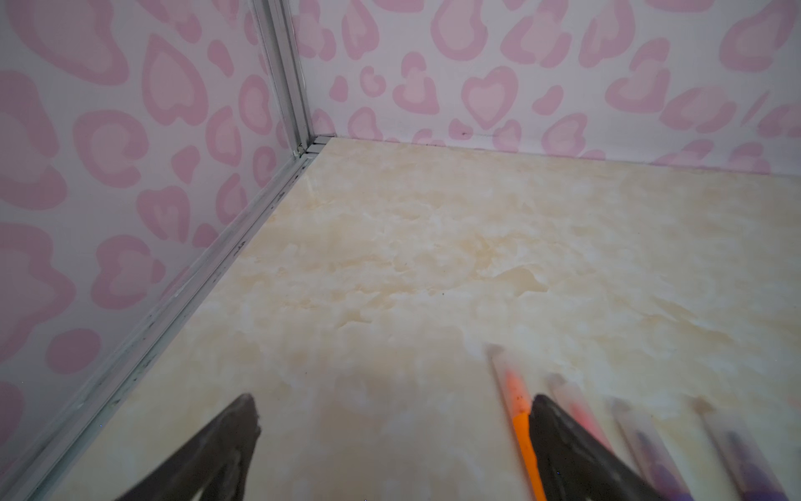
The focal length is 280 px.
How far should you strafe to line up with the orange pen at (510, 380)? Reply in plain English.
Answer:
Around 80 millimeters right.
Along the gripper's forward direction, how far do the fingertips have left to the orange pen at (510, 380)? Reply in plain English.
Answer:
66 millimeters from the fingertips.
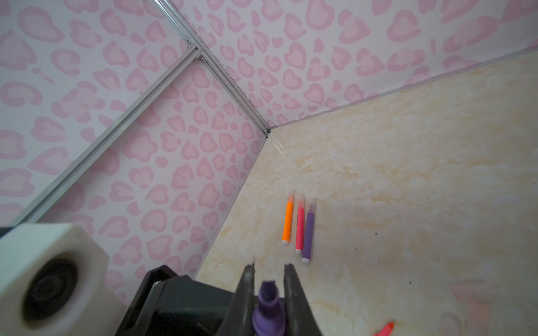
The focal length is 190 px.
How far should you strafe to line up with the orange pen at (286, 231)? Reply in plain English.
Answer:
Around 49 millimeters right.
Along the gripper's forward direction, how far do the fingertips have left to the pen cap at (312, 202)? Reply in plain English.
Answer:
303 millimeters from the fingertips.
